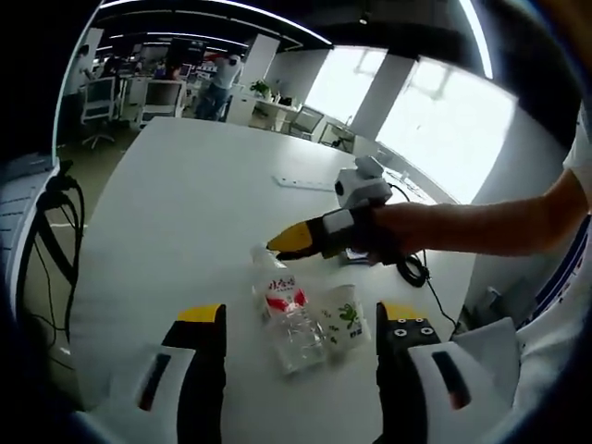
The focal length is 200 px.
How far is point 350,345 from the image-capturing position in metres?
0.193

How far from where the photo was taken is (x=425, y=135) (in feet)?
7.164

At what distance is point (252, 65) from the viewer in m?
4.165

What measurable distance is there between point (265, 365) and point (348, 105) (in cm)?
398.1

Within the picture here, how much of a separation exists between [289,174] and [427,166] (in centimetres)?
248.9

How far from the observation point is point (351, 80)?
10.153 ft

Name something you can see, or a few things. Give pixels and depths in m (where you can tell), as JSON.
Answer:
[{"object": "clear plastic bottle", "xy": [288, 316]}, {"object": "white power strip", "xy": [302, 182], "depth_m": 0.605}, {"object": "paper cup", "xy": [344, 320], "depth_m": 0.209}, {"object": "black cable", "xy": [413, 269]}, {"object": "white table", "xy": [185, 213], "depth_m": 0.308}]

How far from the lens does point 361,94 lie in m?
2.973

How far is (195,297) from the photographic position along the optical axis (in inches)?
8.13

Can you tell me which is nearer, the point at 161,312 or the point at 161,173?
the point at 161,312

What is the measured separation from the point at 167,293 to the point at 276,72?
7.055m

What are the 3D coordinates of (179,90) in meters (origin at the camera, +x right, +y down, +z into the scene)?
(-1.233, -1.314, 1.348)

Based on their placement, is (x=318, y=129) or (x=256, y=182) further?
(x=318, y=129)

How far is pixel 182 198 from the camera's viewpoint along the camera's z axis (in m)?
0.334

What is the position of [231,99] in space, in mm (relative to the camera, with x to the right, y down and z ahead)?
(-1089, -1874, 2462)

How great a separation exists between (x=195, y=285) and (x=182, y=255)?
53mm

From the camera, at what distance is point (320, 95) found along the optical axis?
3.771m

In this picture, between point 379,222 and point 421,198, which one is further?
point 421,198
